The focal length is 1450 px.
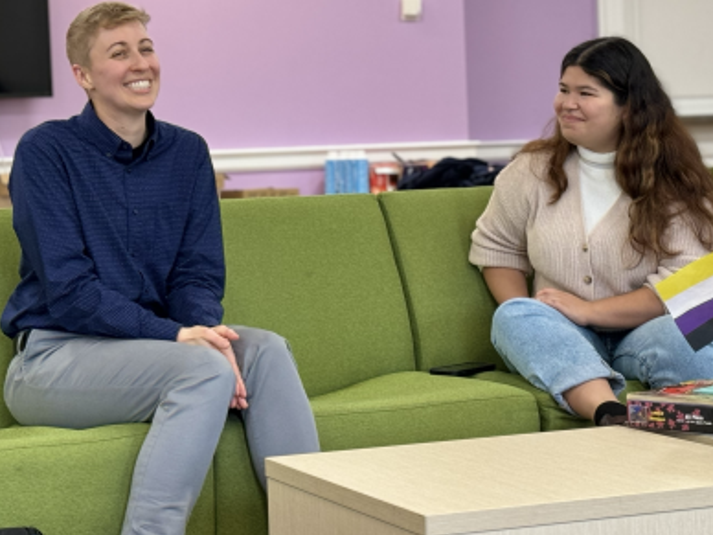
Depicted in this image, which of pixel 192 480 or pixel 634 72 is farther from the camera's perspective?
pixel 634 72

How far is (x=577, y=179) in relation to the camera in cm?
318

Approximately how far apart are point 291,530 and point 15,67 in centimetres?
420

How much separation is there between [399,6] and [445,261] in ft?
10.7

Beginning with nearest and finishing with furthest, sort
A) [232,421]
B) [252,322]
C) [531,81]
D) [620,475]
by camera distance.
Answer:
[620,475] → [232,421] → [252,322] → [531,81]

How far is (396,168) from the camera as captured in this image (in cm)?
623

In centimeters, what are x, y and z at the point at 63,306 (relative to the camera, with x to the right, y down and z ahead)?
(-54, 7, 268)

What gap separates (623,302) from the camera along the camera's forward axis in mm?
3009

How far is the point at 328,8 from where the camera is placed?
6.26 meters

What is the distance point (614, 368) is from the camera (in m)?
3.07

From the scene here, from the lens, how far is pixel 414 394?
2.87 meters

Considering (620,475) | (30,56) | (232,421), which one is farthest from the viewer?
(30,56)

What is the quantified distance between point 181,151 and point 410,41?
3617mm

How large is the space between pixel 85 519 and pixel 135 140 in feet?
2.54

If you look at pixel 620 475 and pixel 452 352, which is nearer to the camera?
pixel 620 475

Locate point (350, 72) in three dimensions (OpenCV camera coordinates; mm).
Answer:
(-28, -848, 6323)

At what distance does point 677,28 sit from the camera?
23.4ft

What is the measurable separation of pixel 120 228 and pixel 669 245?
3.72 ft

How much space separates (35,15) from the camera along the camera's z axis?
5.81 meters

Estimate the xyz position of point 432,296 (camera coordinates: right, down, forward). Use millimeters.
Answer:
(173, 67, 3290)

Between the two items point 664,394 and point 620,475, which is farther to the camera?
point 664,394

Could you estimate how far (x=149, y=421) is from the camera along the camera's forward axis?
8.55 feet

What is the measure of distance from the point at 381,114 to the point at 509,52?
0.87 m
